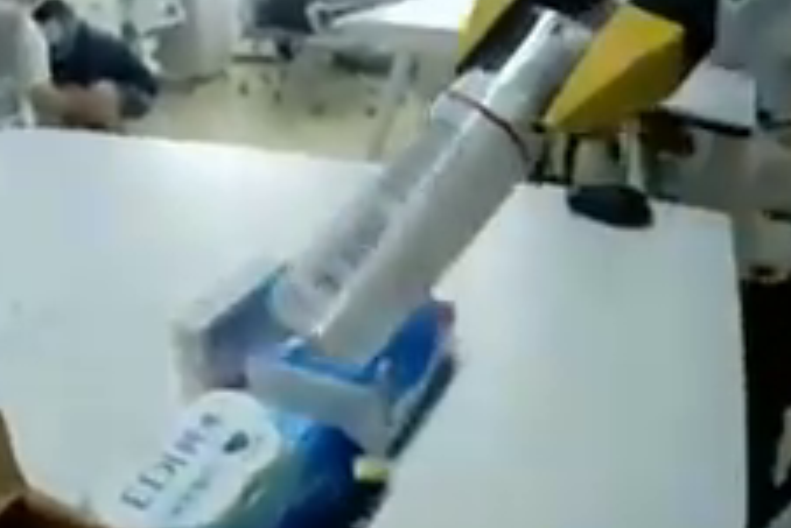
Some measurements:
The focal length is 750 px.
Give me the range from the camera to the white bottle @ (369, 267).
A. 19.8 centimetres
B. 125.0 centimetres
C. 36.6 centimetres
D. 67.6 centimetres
A
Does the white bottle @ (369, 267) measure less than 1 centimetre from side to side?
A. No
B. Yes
A
